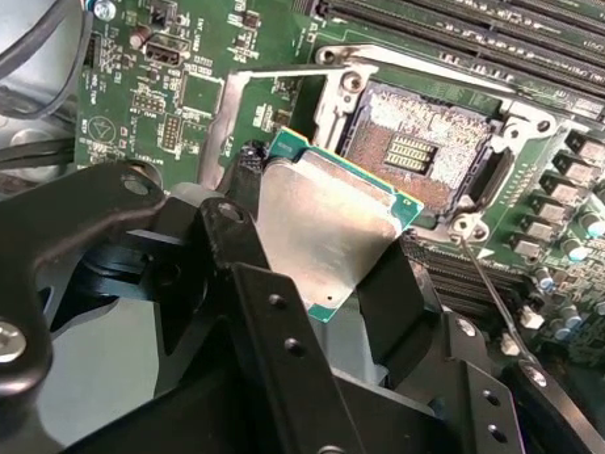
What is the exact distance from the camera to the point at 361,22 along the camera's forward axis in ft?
0.650

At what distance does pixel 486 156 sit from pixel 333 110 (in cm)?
6.8

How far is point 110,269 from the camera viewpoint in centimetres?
10.5

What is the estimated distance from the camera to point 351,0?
0.193 meters

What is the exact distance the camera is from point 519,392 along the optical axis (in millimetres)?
107

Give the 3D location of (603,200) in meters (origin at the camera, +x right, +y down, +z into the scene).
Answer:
(0.132, -0.012, 0.232)

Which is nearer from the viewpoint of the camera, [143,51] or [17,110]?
[143,51]

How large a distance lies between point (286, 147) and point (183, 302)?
0.176 ft

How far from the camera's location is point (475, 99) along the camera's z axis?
8.39 inches

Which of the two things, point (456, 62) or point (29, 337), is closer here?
point (29, 337)

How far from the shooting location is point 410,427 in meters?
0.084

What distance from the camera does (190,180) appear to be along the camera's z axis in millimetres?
238

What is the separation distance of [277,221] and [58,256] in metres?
0.067

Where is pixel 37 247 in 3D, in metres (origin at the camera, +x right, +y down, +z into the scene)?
(-0.042, 0.003, 0.080)

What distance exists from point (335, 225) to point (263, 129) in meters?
0.095

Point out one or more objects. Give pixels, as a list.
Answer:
- thin wire locking lever [487,289]
- cpu cover [225,114]

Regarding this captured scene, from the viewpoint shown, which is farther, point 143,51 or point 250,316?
point 143,51

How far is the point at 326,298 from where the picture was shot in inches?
6.15
